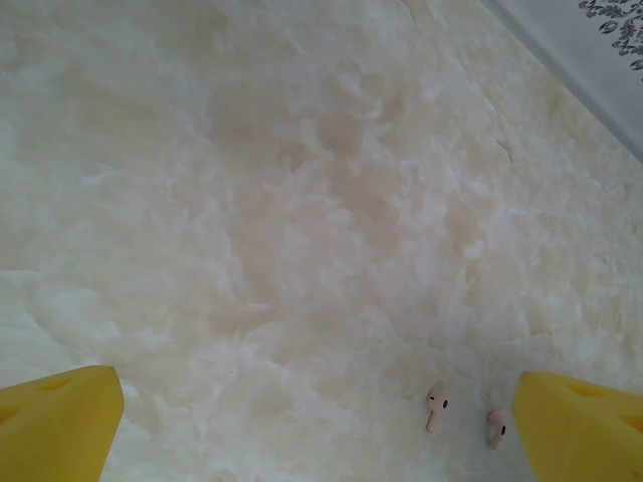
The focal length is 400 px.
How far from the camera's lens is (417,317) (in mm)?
308

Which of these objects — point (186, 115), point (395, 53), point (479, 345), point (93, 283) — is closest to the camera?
point (93, 283)

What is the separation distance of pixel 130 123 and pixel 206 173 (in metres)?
0.050

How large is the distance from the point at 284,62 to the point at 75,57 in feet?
0.414

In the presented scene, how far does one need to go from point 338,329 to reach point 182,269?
0.371ft

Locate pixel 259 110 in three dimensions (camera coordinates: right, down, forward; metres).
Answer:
(-0.036, -0.088, 0.261)

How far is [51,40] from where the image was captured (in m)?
0.211

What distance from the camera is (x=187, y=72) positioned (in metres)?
0.242

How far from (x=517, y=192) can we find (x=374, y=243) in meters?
0.172

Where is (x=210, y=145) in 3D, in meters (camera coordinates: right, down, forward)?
(-0.065, -0.062, 0.245)

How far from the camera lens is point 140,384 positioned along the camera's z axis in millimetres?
219

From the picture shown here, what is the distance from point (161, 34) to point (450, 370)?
317mm

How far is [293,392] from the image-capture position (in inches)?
10.20

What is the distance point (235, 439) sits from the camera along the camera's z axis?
0.240 meters

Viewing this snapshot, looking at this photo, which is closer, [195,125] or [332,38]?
[195,125]

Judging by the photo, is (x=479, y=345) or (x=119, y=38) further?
(x=479, y=345)

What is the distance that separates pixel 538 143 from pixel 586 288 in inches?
6.32

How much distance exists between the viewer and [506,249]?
0.358 m

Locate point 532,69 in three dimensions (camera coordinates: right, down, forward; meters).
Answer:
(0.219, -0.175, 0.392)

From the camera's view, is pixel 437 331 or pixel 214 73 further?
pixel 437 331

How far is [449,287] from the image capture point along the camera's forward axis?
12.78 inches

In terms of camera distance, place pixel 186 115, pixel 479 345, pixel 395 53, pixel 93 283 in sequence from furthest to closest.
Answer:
pixel 479 345 → pixel 395 53 → pixel 186 115 → pixel 93 283

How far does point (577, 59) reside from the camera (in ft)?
1.389
